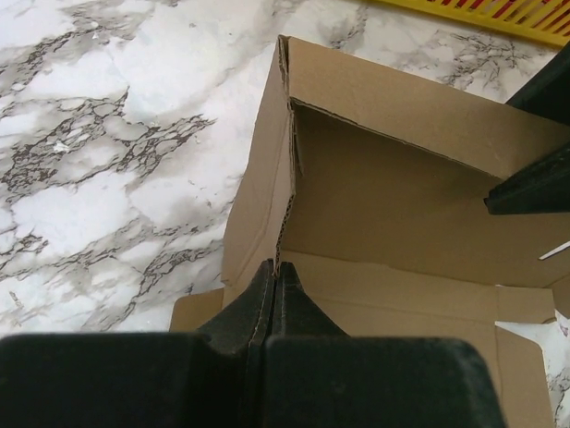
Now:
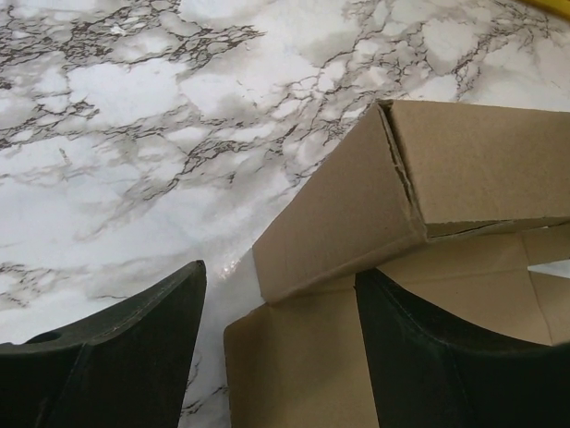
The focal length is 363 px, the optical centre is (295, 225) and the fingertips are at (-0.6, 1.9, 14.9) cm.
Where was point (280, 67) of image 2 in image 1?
[233, 156]
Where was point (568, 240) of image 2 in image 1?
[544, 305]
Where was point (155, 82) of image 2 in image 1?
[104, 199]
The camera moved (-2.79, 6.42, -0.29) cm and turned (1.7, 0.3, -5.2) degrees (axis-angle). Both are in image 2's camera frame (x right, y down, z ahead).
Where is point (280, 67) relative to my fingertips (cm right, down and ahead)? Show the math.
Match in image 1: (233, 156)
Lens distortion: small
With the camera's turn undone = (233, 156) rotated by (-1.7, -0.3, 5.2) degrees = (237, 162)
Shift in y = 162 - 67 = 95 px
Pixels from centre = 162 - 225 = -63 px
Depth = (focal length · move down - pixels from centre · move ahead) / shift = (363 · 6.42 - (-63) · (-0.29)) / 95 = (2330.46 - 18.27) / 95 = 2312.19 / 95 = 24.3 cm
Right of the camera = (x - centre x) · depth / focal length = (280 - 295) · 24.3 / 363 = -1.0 cm
Down from the camera = (y - centre y) · depth / focal length = (67 - 225) · 24.3 / 363 = -10.6 cm
From the fingertips = (right, down, depth) - fingertips = (-1.0, -10.6, 24.3) - (-0.6, 1.9, 14.9) = (-0.4, -12.5, 9.4) cm
Would the fingertips close on that exact spot? no
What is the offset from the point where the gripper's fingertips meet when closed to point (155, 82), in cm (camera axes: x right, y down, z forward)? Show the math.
Match in image 1: (104, 199)
Lens distortion: small
With the camera's turn undone = (104, 199) rotated by (-1.7, -0.3, 5.2) degrees = (105, 192)
Shift in y = 192 - 82 = 110 px
Pixels from centre = 192 - 225 = -33 px
Depth = (focal length · move down - pixels from centre · move ahead) / shift = (363 · 6.42 - (-33) · (-0.29)) / 110 = (2330.46 - 9.57) / 110 = 2320.89 / 110 = 21.1 cm
Right of the camera = (x - centre x) · depth / focal length = (155 - 295) · 21.1 / 363 = -8.1 cm
Down from the camera = (y - centre y) · depth / focal length = (82 - 225) · 21.1 / 363 = -8.3 cm
From the fingertips = (right, down, depth) - fingertips = (-8.1, -8.3, 21.1) - (-0.6, 1.9, 14.9) = (-7.5, -10.2, 6.2) cm
Would the fingertips close on that exact spot? no
